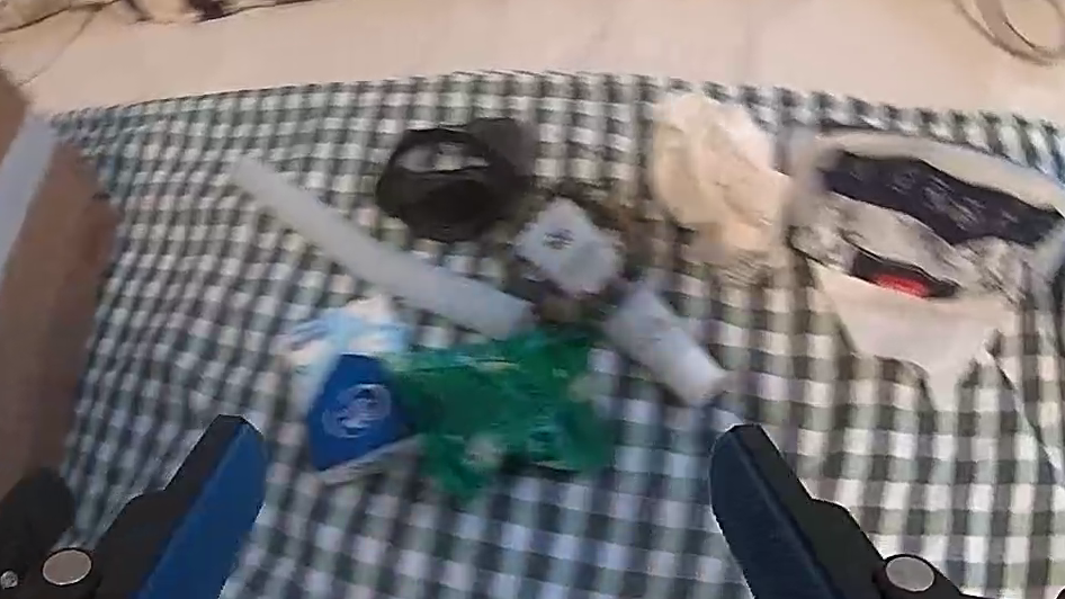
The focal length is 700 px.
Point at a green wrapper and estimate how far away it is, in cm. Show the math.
Pixel: (503, 398)
Edges: (411, 432), (592, 391)
Span in pixels = sqrt((592 - 411)^2 + (432 - 391)^2) = 186 px
Physical span ≈ 7.4 cm
Depth = focal length * physical span / span in pixels = 700 * 7.4 / 186 = 27.8 cm
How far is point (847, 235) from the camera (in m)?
0.258
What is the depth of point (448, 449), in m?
0.251
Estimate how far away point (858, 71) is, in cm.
33.1
